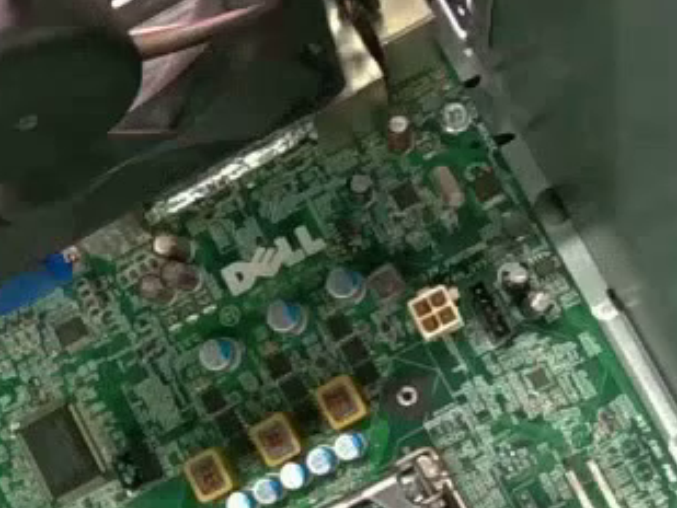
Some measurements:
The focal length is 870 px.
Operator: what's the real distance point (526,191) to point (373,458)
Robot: 7.6 cm
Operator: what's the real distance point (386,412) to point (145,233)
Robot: 7.7 cm
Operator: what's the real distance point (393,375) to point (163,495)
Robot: 6.5 cm
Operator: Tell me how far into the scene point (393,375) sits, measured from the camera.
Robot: 21.4 cm
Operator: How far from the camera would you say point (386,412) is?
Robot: 21.2 cm
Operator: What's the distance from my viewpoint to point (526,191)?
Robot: 21.7 cm
